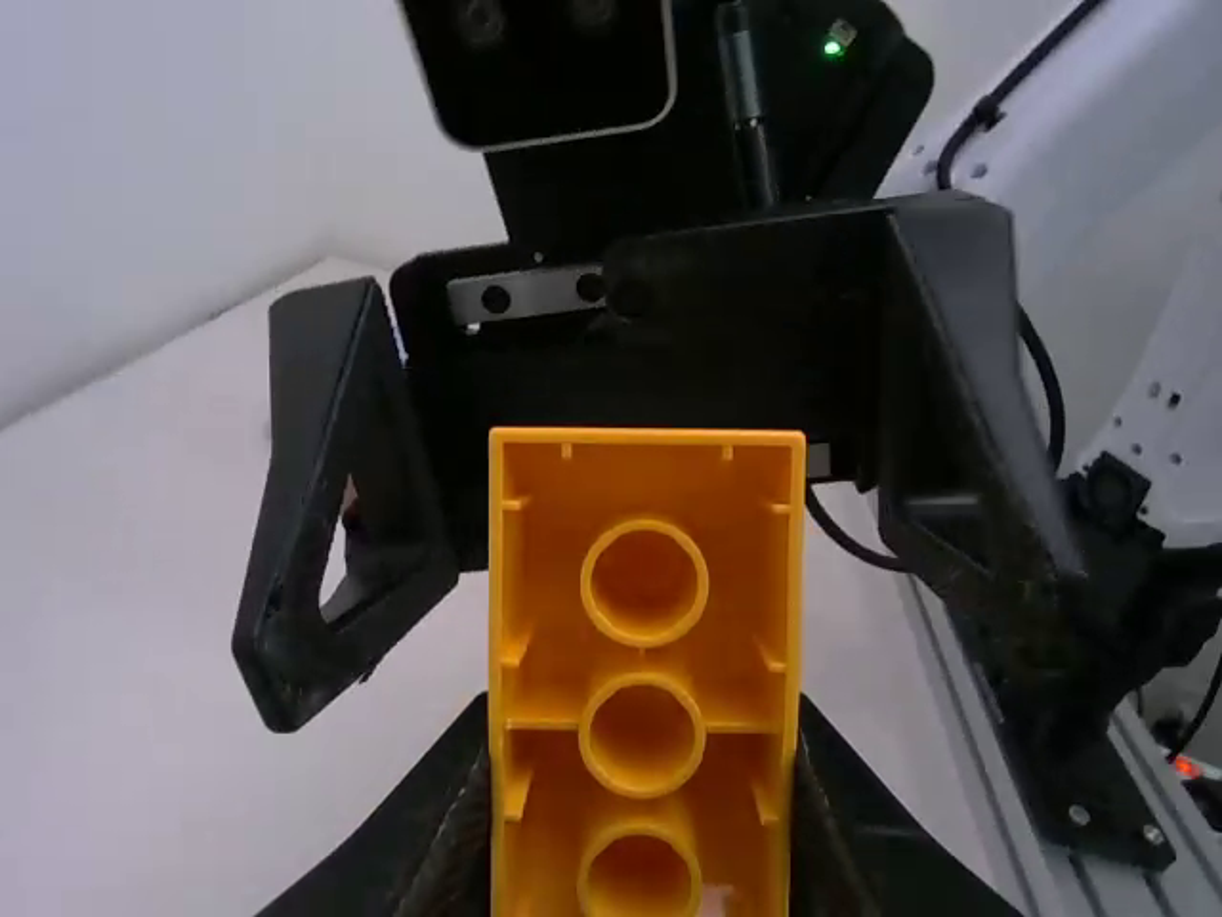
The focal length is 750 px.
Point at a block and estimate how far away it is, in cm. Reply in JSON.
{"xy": [644, 575], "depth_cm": 7.8}
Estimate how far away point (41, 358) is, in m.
0.545
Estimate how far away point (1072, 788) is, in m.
0.425
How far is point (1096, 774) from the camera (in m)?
0.436
